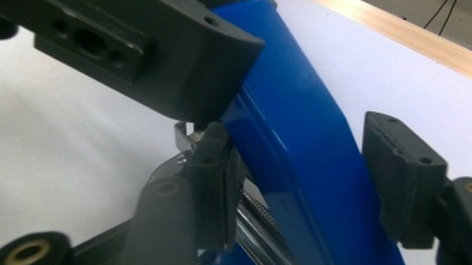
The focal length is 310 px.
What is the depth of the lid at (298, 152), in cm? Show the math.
True size ≈ 2.8 cm
Edges: (253, 176), (348, 128)
Size in pixels = √((348 - 253)² + (176 - 128)²) = 106 px
Distance from the camera = focal length × true size / size in pixels = 310 × 2.8 / 106 = 8.2 cm
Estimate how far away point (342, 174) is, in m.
0.079
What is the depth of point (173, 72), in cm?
6.0
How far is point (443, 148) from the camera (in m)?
0.191
